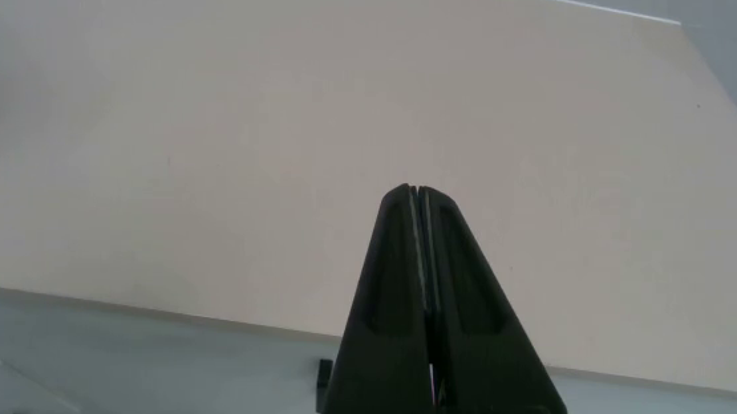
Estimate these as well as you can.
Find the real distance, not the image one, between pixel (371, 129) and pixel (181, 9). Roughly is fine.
About 266 millimetres
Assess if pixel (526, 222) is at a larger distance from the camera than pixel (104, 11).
Nope
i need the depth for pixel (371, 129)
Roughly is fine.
About 403 millimetres
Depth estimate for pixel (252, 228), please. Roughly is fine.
About 323 millimetres
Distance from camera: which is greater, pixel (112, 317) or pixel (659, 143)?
Pixel (659, 143)
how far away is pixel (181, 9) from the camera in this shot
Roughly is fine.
About 484 millimetres
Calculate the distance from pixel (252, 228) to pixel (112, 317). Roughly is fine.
About 106 millimetres
